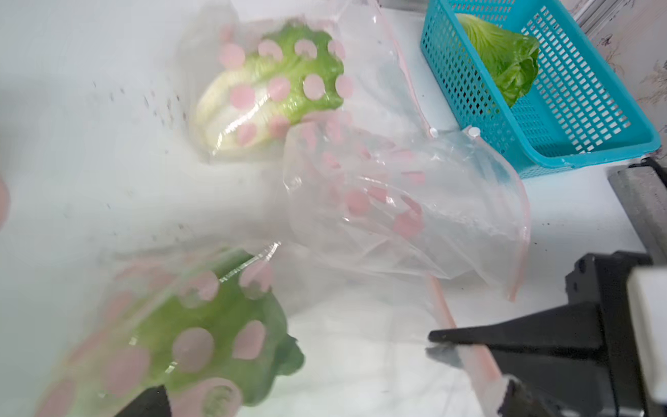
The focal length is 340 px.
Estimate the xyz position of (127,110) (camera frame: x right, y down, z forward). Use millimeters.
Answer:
(-246, -110, 413)

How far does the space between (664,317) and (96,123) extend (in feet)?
1.60

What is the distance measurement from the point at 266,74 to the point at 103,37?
0.26m

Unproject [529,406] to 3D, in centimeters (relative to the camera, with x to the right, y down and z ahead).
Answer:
(4.8, 4.6, 8.3)

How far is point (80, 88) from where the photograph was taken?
0.41 metres

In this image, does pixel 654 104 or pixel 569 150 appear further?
pixel 654 104

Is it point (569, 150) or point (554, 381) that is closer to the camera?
point (554, 381)

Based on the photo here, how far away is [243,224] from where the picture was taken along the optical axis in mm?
387

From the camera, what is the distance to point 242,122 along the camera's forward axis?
0.36m

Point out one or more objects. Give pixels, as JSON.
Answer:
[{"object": "crumpled empty dotted bag", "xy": [405, 211]}]

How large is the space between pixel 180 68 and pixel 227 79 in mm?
148

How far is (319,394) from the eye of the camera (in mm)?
332

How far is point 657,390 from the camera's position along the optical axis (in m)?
0.10

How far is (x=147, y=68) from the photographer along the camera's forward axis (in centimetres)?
44.5

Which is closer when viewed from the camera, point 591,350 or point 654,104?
point 591,350

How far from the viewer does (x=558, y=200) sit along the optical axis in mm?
531

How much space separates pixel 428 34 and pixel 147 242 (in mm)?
508

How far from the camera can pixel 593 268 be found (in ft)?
0.57
